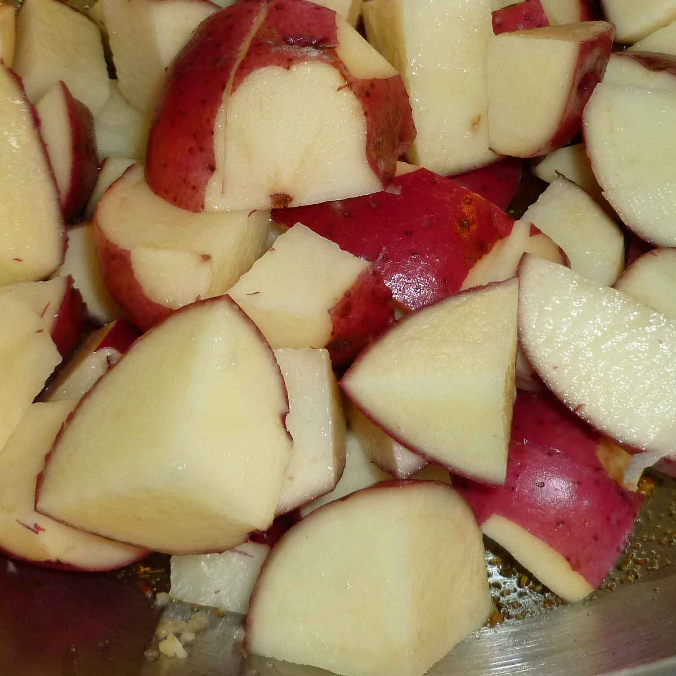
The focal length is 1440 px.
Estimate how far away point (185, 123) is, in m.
0.266
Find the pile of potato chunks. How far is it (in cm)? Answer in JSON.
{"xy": [350, 197], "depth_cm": 27.3}
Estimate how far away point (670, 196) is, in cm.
28.3
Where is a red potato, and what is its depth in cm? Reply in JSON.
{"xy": [276, 112], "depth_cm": 26.5}
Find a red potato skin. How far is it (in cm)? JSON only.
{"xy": [410, 232], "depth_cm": 27.4}
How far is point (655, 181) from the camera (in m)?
0.284
